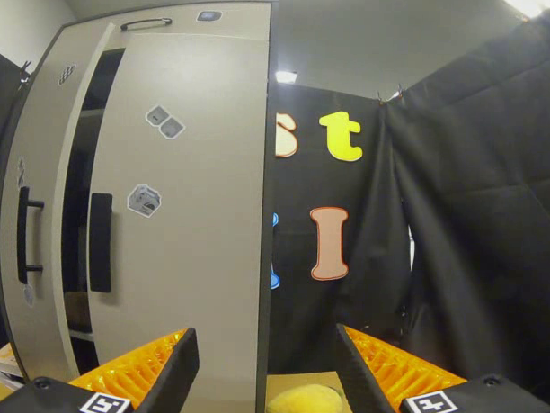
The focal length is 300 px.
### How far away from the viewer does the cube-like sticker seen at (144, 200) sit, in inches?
Estimated at 15.2 inches.

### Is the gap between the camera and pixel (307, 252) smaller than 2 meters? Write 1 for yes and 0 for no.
1

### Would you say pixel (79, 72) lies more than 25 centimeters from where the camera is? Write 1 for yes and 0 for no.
1

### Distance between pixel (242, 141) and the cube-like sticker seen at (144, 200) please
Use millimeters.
Just about 176 millimeters.

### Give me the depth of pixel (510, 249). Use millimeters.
Around 609 millimeters.

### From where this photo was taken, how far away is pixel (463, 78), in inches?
Estimated at 31.6 inches.

